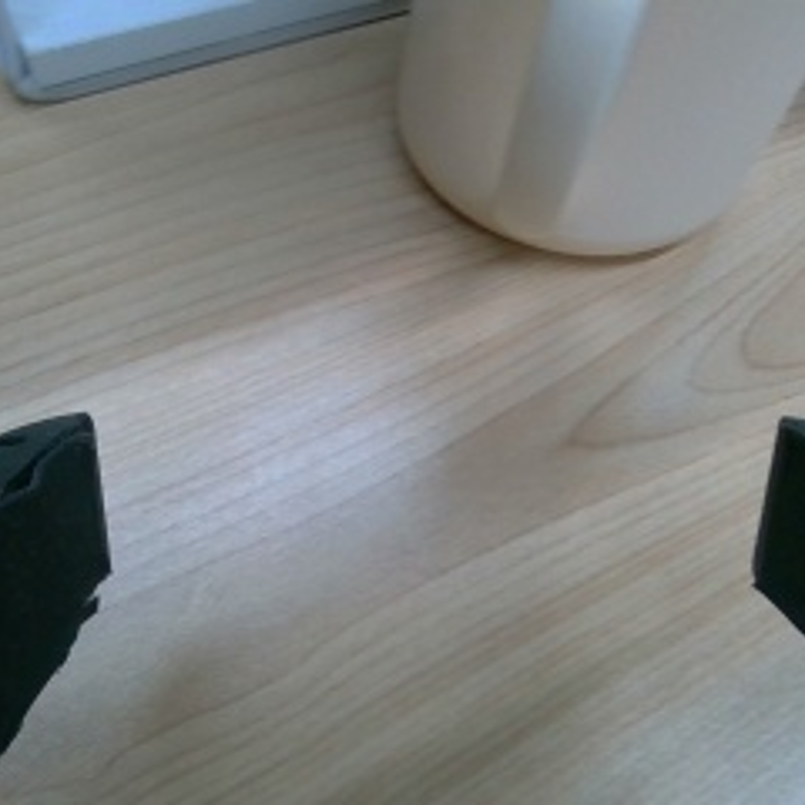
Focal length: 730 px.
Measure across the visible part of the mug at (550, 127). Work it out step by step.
Physical size ~ 7.8 cm
Edges: (400, 127), (773, 127)
Size in the image = 773 - 400 = 373 px
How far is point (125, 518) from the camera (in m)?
0.127
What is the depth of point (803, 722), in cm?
11.7
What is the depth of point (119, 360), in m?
0.145
